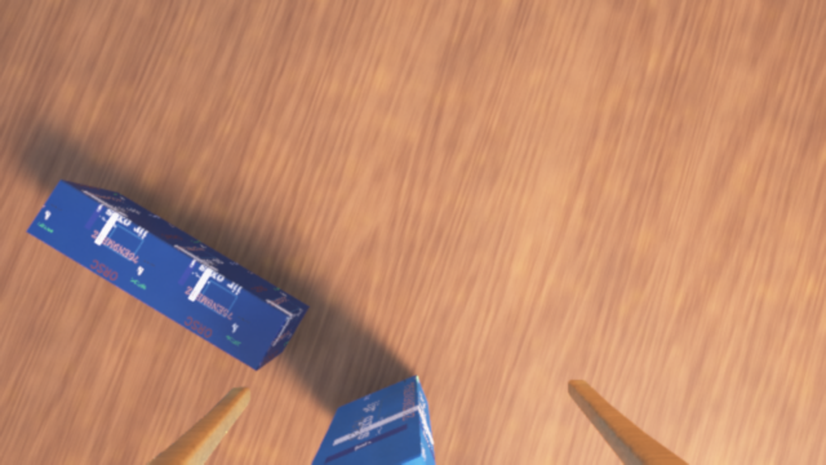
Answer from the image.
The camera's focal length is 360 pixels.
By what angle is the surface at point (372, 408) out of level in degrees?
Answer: 90
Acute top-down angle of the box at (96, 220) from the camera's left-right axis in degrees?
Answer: 30
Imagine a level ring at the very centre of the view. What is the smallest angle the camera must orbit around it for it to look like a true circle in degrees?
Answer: 4
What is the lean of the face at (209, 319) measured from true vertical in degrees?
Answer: 90
